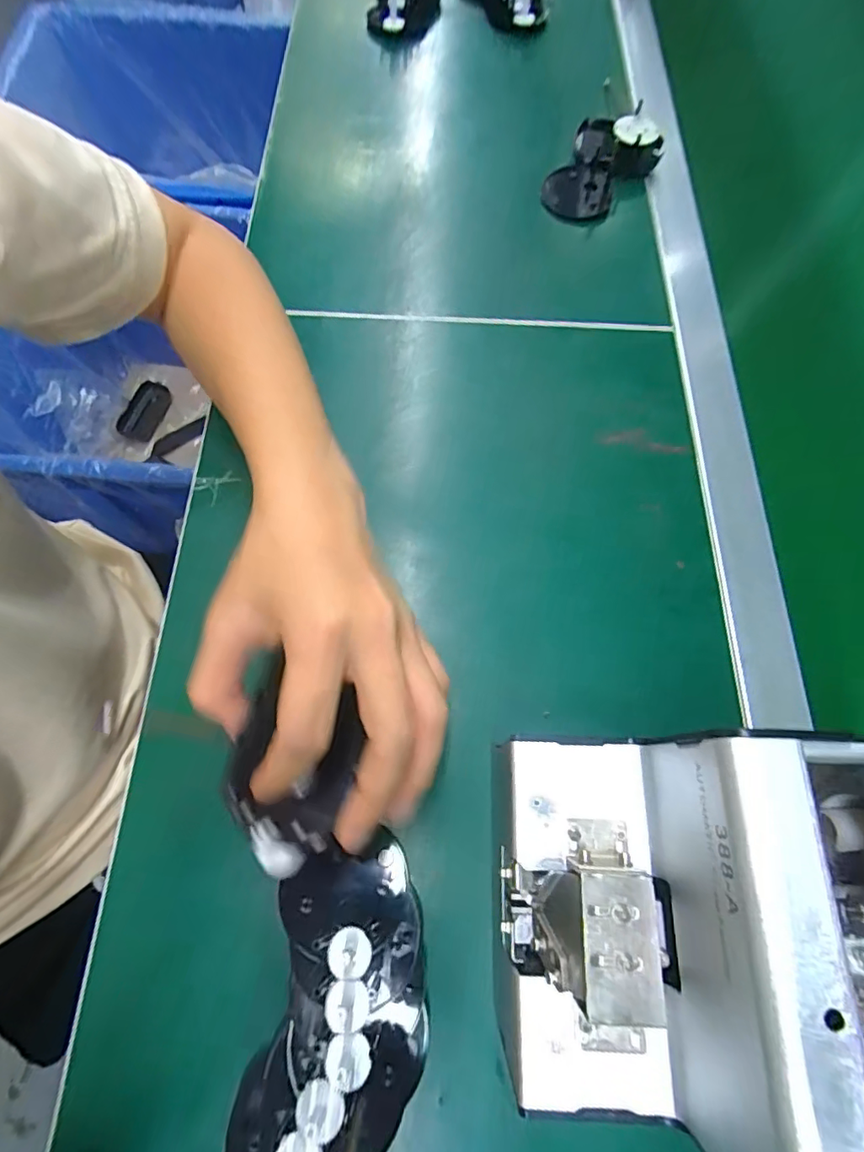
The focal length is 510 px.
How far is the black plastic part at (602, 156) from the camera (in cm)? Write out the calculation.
Opposite edges: (548, 213), (647, 118)
Real size ≈ 11.4 cm
Size in pixels = √((647 - 548)² + (213 - 118)²) = 137 px
Depth = focal length · real size / size in pixels = 510 · 11.4 / 137 = 42.4 cm
